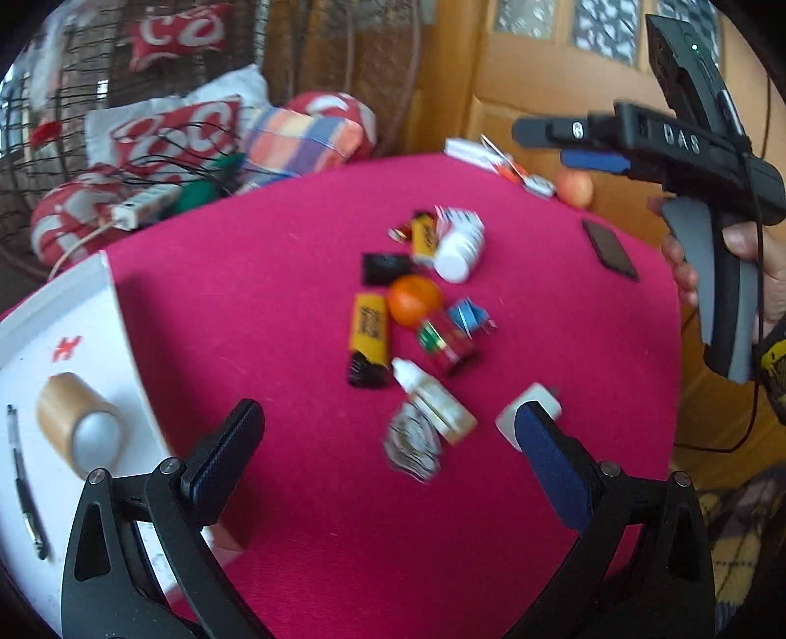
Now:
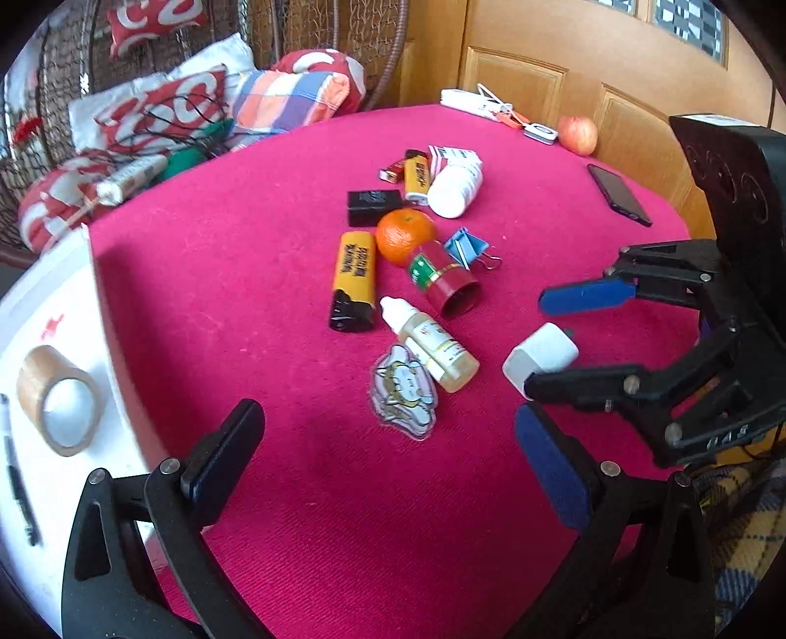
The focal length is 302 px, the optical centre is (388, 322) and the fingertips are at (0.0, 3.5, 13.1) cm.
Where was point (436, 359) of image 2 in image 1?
[440, 416]
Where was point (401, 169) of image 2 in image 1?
[409, 230]
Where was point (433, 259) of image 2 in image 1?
[439, 327]
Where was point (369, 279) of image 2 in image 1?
[383, 341]
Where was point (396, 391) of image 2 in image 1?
[407, 442]
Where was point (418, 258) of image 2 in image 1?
[426, 325]
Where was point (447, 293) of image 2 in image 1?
[451, 358]
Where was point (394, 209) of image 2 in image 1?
[404, 273]
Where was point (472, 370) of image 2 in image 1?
[471, 426]
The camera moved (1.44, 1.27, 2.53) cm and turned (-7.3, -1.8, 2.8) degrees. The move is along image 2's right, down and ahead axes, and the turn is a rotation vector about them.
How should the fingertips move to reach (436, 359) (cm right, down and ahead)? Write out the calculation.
Same point in image 1: (440, 416)
Lens distortion: too large to triangulate
Depth by eye ~ 13.3 cm
Right of the camera = (x - centre x) * depth / focal length = (436 - 388) * 13.3 / 302 = 2.1 cm
Down from the camera = (y - centre y) * depth / focal length = (359 - 322) * 13.3 / 302 = 1.6 cm
Offset = (right, down, depth) - fingertips = (2.1, 1.6, 13.3) - (0.0, 3.5, 13.1) = (2.1, -1.9, 0.2) cm
Is that point where the fingertips would close? maybe
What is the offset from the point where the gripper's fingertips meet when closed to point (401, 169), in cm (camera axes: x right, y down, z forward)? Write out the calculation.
Same point in image 1: (409, 230)
Lens distortion: too large to triangulate
Depth by eye ~ 27.8 cm
Right of the camera ~ 1.4 cm
Down from the camera ~ -15.4 cm
Offset = (right, down, depth) - fingertips = (1.4, -15.4, 27.8) - (0.0, 3.5, 13.1) = (1.4, -18.9, 14.7) cm
Is that point where the fingertips would close? no
